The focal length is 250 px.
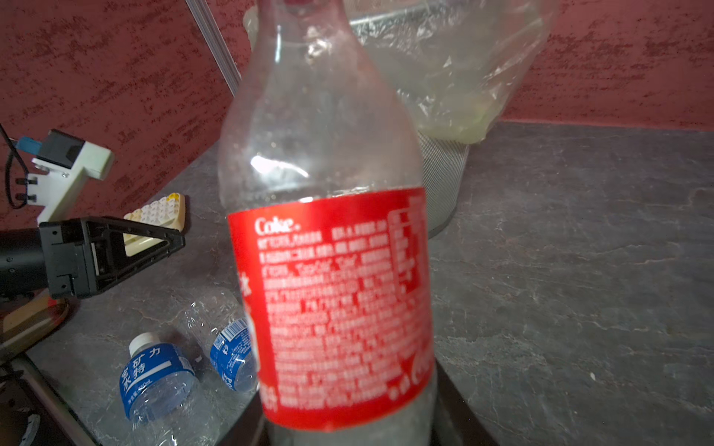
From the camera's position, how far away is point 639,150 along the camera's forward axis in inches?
16.26

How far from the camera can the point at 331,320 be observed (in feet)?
0.20

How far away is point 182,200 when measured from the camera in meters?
0.55

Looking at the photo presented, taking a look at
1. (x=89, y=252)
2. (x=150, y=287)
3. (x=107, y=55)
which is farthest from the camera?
(x=107, y=55)

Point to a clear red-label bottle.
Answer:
[328, 270]

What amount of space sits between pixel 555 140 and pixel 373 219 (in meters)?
0.56

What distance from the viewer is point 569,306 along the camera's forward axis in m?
0.29

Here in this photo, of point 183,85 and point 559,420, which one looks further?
point 183,85

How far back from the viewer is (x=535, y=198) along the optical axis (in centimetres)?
39.3

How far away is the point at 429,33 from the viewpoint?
0.17 m

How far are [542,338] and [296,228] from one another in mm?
334

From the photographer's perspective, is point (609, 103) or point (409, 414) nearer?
point (409, 414)

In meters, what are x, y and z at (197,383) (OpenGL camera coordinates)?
(-0.192, -0.193, -0.310)

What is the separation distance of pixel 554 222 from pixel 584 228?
0.111 feet

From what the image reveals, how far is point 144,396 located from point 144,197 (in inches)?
21.60

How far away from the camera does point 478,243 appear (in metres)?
0.36

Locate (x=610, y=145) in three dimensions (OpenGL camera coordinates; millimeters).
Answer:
(445, 114, -431)

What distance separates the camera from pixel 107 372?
1.139ft
